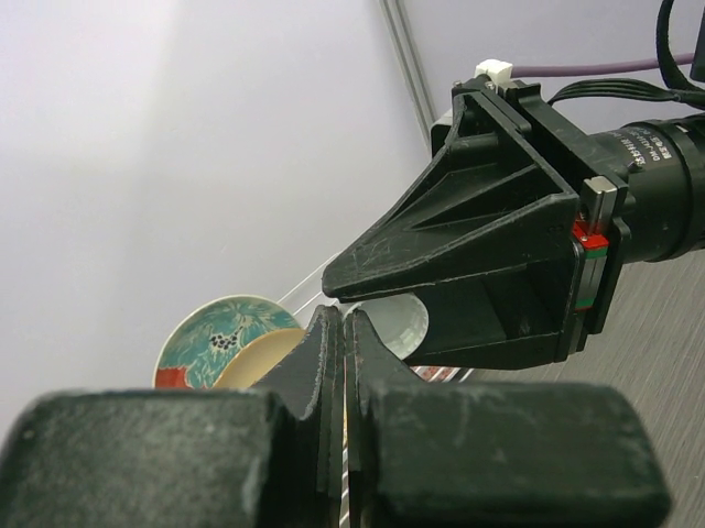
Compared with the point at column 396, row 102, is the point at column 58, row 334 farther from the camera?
no
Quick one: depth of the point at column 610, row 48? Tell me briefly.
Estimated at 61.1 centimeters.
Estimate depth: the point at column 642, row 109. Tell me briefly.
I'd estimate 62.7 centimeters.
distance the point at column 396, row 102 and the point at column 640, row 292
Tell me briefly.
About 56.3 centimeters, straight-line.
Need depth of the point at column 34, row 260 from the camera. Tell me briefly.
I'd say 54.9 centimeters.
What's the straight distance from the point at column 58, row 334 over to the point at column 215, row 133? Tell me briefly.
Just about 36.1 centimeters.
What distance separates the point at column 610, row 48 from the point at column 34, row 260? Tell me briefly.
83.6 centimeters or so.
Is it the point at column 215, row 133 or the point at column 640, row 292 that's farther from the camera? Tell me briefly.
The point at column 215, row 133 lies farther out.
